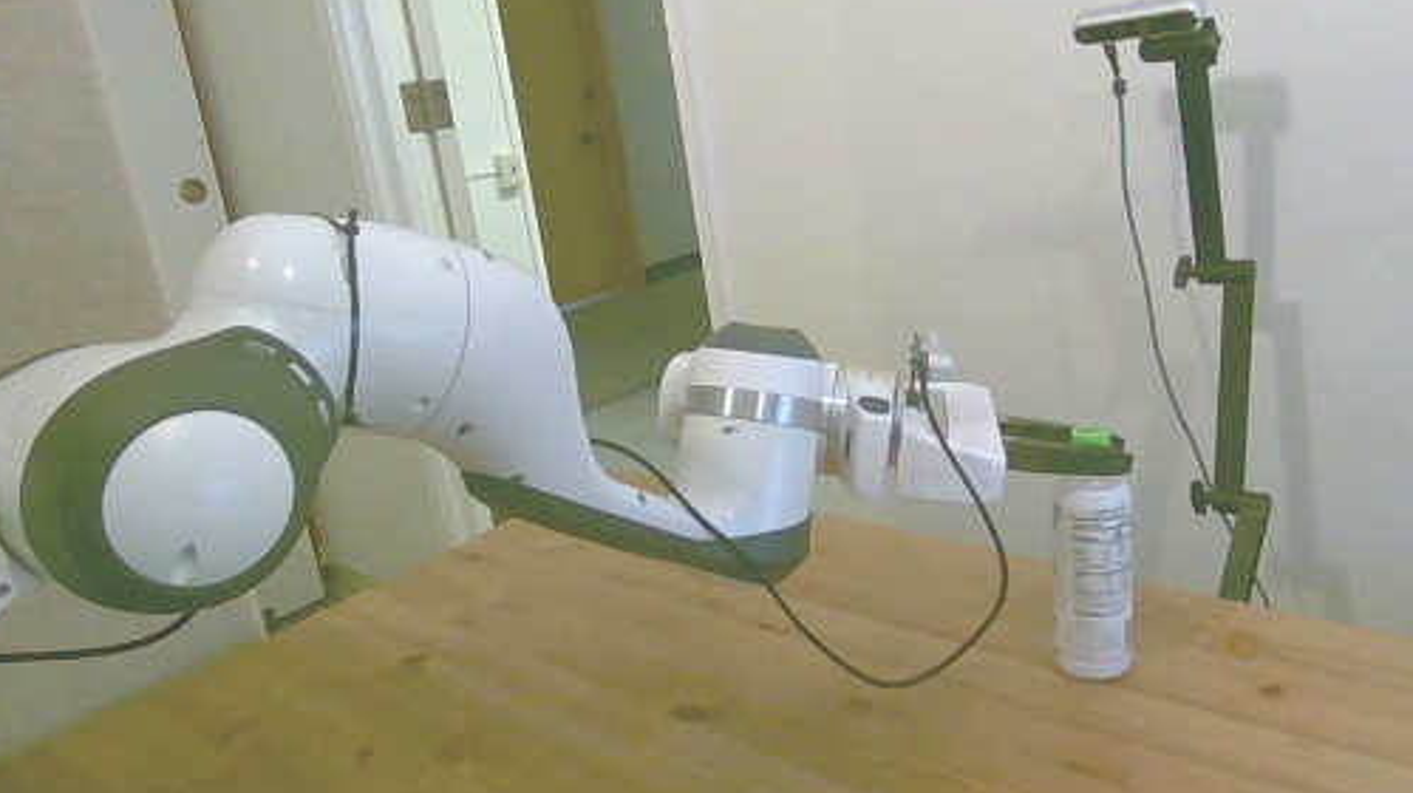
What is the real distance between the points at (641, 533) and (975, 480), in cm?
22.9
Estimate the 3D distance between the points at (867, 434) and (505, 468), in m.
0.260
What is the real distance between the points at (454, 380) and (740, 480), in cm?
21.2
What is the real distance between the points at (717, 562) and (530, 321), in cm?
20.5
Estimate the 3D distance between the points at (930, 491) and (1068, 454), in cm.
12.3
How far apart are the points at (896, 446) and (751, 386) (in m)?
0.116
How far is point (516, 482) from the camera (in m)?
0.632
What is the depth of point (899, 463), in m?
0.773
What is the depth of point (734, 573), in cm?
72.6
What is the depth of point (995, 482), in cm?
75.6
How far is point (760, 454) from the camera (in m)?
0.730
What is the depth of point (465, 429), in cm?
60.8
